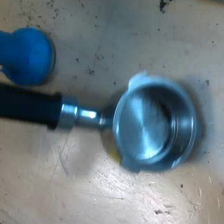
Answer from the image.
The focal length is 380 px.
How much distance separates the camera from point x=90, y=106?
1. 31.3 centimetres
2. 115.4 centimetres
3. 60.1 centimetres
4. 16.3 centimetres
1.
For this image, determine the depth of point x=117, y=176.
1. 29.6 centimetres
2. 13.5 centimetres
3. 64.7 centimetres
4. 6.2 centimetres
1.
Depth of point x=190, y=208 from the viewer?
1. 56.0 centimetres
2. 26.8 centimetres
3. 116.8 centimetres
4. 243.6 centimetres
2.
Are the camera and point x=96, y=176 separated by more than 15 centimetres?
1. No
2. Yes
2.
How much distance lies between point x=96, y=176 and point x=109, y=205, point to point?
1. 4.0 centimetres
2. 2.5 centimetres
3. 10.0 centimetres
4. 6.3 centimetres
2.
